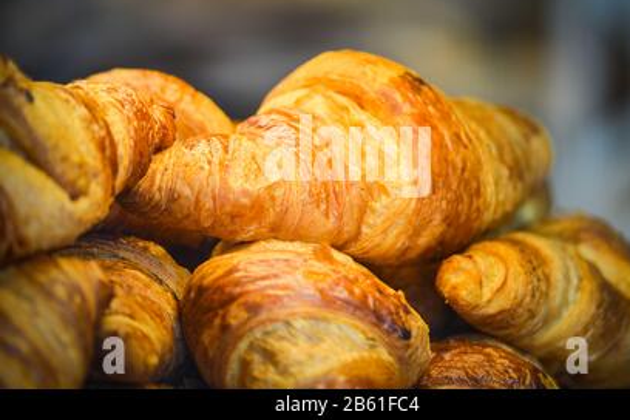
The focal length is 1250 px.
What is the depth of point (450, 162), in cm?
42.4
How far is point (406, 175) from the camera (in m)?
0.41
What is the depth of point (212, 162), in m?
0.39
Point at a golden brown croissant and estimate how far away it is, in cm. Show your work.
Position in the image: (335, 184)
Edges: (125, 196), (548, 153)
Size in pixels = √((548 - 125)² + (196 - 153)²) = 425 px
True size ≈ 14.0 cm
Distance from the camera = focal length × true size / size in pixels = 1250 × 14.0 / 425 = 41.2 cm
